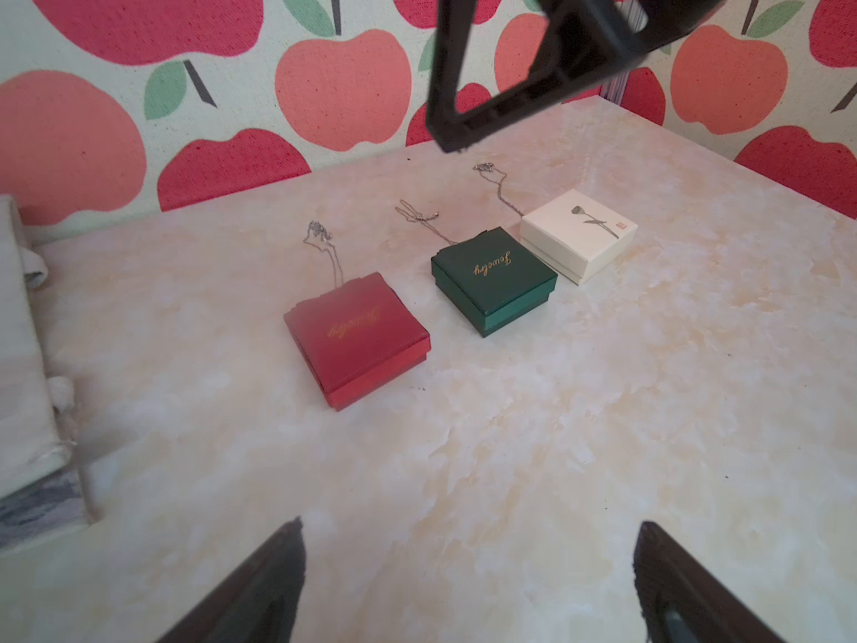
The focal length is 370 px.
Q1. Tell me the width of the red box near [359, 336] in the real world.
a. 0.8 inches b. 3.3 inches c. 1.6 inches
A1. b. 3.3 inches

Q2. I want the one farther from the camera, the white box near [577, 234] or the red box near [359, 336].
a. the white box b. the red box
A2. a. the white box

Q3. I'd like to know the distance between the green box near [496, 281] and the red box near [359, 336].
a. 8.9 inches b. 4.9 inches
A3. b. 4.9 inches

